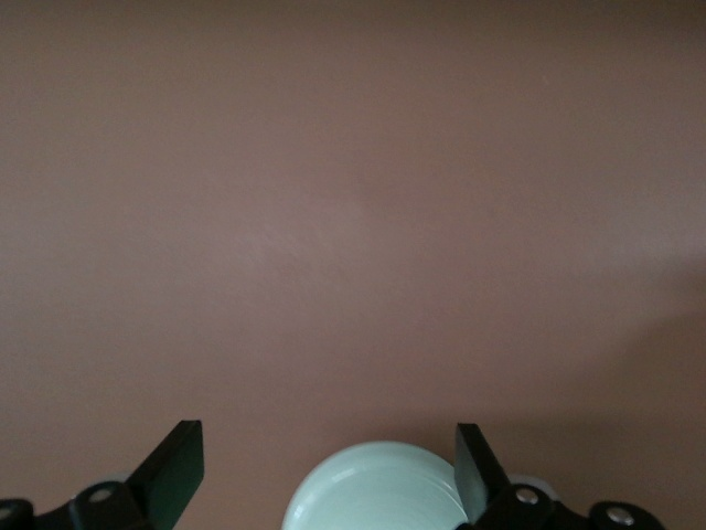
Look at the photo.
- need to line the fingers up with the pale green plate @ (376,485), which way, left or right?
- right
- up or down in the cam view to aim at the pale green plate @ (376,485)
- down
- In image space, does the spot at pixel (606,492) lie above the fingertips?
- no
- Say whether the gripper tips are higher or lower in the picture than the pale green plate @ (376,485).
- higher
